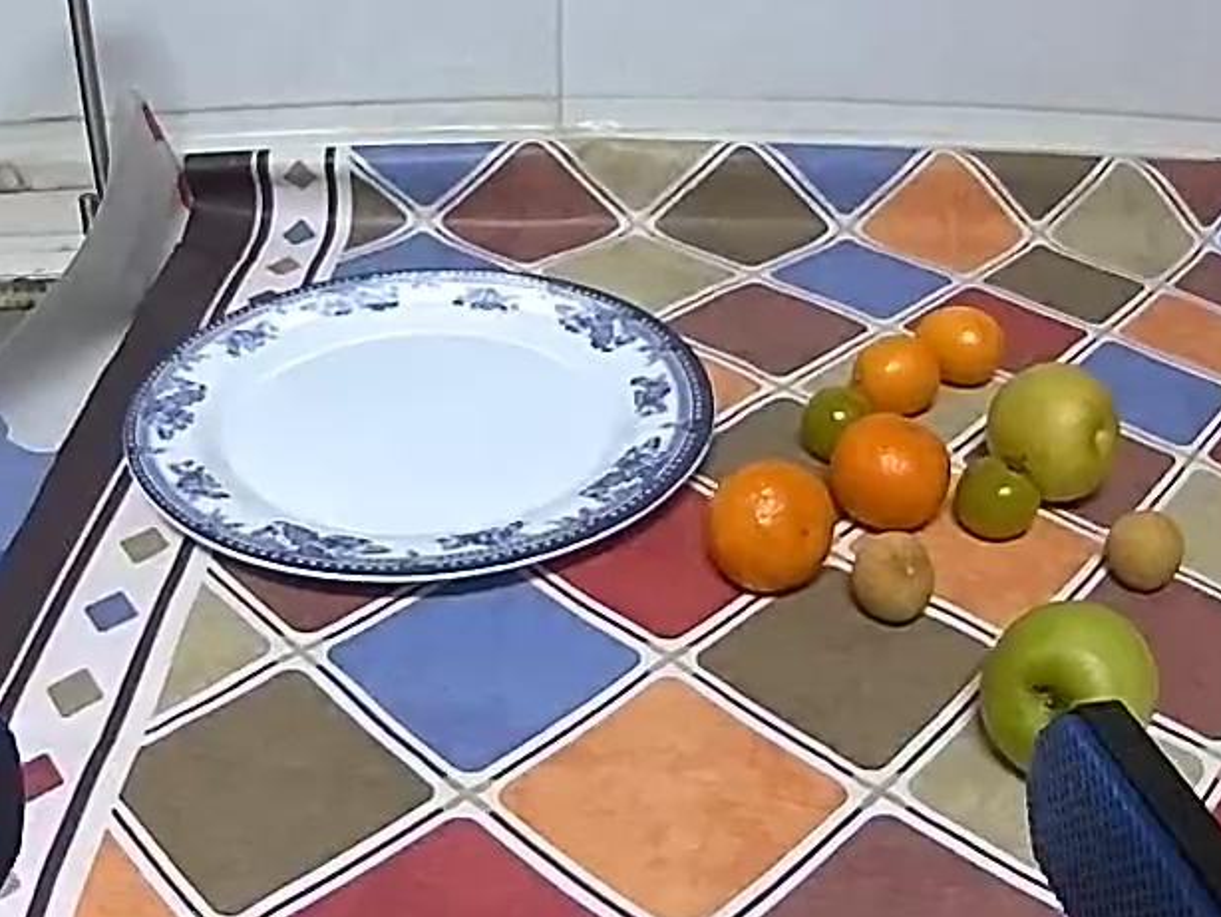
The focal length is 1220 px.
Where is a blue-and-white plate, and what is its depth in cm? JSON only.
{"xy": [400, 424], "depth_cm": 46.3}
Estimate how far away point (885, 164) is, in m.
0.616
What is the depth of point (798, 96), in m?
0.635
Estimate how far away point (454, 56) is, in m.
0.621
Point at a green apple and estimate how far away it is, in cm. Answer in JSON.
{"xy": [1074, 649], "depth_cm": 28.7}
